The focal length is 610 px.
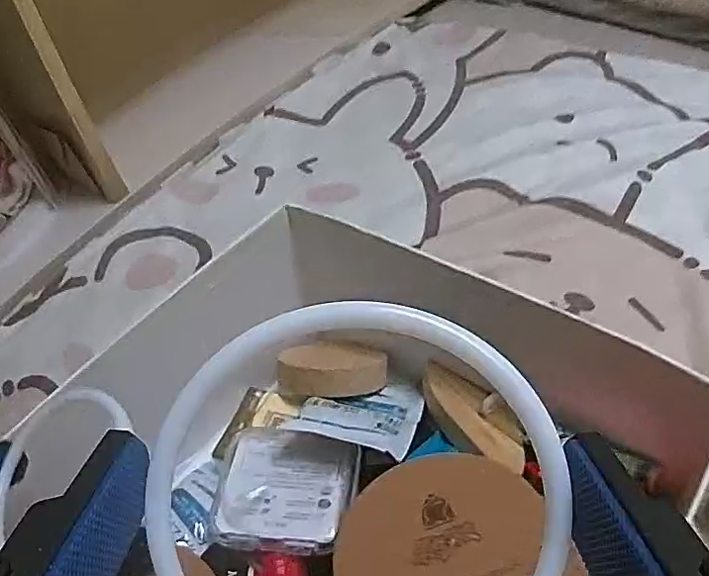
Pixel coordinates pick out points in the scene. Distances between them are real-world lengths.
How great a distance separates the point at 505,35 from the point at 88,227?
51.7cm

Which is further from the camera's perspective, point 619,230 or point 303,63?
point 303,63

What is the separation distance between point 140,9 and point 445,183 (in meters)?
0.522

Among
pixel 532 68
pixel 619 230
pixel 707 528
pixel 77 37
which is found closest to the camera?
pixel 707 528

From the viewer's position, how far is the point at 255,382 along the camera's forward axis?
0.375m

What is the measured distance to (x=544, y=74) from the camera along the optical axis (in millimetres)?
610

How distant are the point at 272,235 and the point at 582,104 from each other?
1.241ft

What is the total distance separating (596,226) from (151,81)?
0.629 m

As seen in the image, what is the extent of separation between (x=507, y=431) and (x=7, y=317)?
1.407 feet

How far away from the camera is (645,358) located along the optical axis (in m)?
0.238

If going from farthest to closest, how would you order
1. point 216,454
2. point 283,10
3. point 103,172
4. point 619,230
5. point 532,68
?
point 283,10
point 532,68
point 103,172
point 619,230
point 216,454

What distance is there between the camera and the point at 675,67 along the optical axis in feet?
1.874

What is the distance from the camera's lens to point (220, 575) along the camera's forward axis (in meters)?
0.268

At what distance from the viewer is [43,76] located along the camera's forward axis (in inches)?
18.37

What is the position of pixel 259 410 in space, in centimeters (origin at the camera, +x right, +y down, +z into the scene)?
(-5.6, 7.3, 35.7)

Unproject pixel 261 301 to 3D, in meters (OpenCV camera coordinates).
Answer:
(-0.055, 0.008, 0.364)

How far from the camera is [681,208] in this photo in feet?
1.448

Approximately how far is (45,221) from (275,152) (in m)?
0.251

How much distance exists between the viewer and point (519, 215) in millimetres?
475

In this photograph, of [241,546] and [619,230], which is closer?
[241,546]

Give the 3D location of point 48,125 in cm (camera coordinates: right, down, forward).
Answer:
(-29.5, -15.6, 52.2)

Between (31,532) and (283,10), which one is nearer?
(31,532)

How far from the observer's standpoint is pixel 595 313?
399 millimetres
